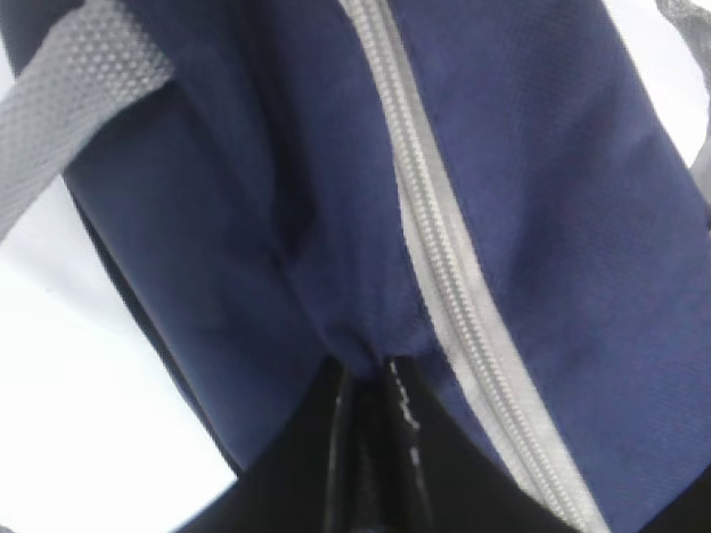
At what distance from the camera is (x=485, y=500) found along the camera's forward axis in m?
0.069

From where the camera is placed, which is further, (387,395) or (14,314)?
(14,314)

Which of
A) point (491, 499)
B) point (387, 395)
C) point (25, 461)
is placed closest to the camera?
point (491, 499)

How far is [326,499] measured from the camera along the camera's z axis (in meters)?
0.071

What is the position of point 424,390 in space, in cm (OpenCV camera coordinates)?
(1.2, 2.2, 10.1)

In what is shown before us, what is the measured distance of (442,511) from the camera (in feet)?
0.219

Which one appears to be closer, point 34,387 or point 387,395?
point 387,395

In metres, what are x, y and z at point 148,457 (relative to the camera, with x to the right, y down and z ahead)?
(-0.095, 0.088, 0.263)

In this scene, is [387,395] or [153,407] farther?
[153,407]

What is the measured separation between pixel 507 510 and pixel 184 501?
0.235 m

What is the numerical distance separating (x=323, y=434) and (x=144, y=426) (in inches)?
8.11

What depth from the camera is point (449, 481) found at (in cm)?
7.4

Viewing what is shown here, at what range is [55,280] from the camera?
254mm

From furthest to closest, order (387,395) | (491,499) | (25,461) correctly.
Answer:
(25,461) → (387,395) → (491,499)

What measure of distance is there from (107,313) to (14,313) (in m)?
0.037

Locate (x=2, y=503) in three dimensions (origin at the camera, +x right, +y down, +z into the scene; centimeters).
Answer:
(-15.0, 10.1, 24.3)

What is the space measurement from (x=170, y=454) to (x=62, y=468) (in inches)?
1.77

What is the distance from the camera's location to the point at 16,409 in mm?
248

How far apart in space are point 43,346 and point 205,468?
91mm

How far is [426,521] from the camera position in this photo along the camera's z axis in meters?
0.065

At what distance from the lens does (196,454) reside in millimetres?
268

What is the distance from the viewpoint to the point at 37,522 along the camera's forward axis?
0.808 feet

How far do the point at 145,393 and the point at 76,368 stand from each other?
3.2 cm
